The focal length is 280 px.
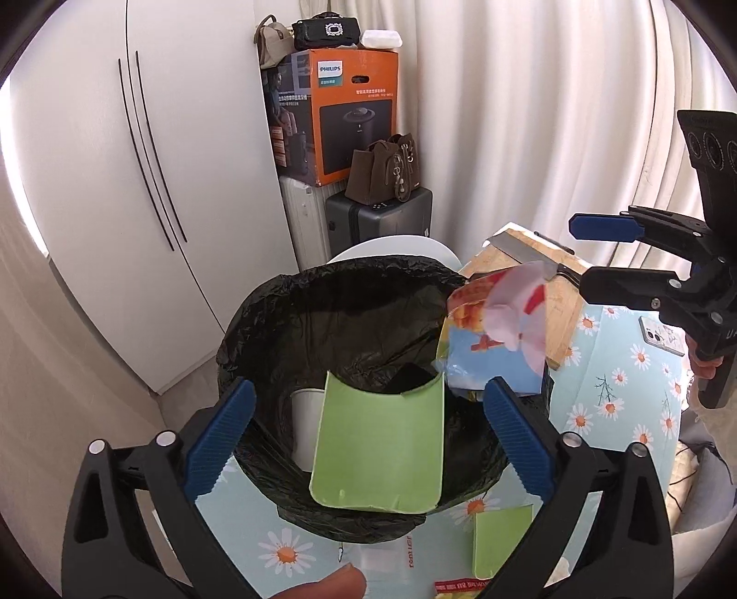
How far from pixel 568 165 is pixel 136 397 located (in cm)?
181.3

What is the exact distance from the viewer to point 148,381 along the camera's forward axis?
1.017 meters

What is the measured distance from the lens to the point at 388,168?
907mm

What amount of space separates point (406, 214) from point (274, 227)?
603 millimetres

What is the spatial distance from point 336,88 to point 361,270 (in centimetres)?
84.2

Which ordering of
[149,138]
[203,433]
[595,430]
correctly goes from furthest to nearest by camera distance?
[149,138] → [595,430] → [203,433]

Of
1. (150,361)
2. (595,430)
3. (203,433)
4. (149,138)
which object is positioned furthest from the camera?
(150,361)

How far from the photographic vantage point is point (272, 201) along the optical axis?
1.144 m

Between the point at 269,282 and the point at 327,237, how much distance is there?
3.247 feet

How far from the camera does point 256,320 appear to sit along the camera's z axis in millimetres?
242

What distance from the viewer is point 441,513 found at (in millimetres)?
249

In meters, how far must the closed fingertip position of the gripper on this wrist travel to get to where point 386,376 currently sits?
0.240

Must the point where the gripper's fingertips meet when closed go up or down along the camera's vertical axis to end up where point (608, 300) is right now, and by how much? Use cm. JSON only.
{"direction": "up", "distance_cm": 3.4}

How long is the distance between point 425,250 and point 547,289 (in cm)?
26.2

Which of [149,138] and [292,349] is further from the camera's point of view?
[149,138]

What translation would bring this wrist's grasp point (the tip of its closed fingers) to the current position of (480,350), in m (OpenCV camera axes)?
(0.072, -0.003, 0.038)

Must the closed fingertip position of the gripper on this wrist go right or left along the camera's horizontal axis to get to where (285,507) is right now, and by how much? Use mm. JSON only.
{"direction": "left", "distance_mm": 47}

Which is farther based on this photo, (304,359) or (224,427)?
(304,359)

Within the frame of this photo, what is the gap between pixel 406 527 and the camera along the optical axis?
0.127m

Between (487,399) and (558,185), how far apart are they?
960mm

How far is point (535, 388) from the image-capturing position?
5.86 inches

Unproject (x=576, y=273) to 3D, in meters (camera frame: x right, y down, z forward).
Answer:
(0.448, -0.057, 0.485)

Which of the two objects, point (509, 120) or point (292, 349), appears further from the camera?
point (509, 120)

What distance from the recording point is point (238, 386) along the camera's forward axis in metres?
0.097

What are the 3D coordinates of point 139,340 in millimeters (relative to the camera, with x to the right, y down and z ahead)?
(-978, 174, 917)

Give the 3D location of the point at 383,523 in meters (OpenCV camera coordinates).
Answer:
(0.008, 0.120, 0.117)

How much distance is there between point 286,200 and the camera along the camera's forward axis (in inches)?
47.05
